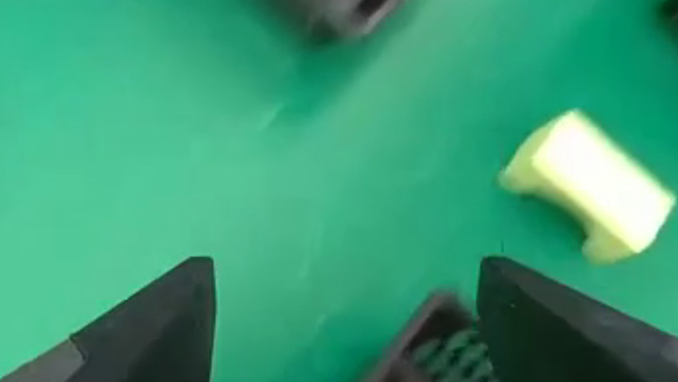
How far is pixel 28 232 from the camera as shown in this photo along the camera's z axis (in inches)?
9.91

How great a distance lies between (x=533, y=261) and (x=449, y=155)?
6.4cm

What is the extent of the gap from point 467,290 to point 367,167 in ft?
0.241

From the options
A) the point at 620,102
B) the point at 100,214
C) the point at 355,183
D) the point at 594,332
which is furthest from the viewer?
the point at 620,102

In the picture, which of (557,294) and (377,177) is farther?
(377,177)

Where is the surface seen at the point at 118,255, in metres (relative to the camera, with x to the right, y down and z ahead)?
(-0.093, 0.027, 0.260)

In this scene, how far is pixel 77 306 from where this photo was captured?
251mm

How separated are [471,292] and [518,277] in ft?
0.699

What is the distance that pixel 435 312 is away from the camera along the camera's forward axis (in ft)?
0.840

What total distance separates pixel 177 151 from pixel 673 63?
0.273 metres

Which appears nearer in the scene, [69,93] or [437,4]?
[69,93]

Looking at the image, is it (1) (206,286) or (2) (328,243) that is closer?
(1) (206,286)

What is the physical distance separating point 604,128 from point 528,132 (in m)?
0.044

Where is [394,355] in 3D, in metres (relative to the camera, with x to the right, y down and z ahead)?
(0.022, 0.066, 0.258)

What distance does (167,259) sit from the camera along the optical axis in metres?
0.266

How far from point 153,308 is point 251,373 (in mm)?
196

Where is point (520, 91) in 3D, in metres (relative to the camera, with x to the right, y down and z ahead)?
(0.092, -0.051, 0.331)

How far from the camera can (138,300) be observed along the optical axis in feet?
0.270

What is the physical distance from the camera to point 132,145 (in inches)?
10.70

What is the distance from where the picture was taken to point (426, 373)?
0.269 meters

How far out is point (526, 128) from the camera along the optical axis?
32.7 centimetres

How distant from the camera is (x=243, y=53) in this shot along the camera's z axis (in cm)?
29.4

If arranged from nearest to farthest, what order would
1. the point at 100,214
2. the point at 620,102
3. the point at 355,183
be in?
the point at 100,214 < the point at 355,183 < the point at 620,102
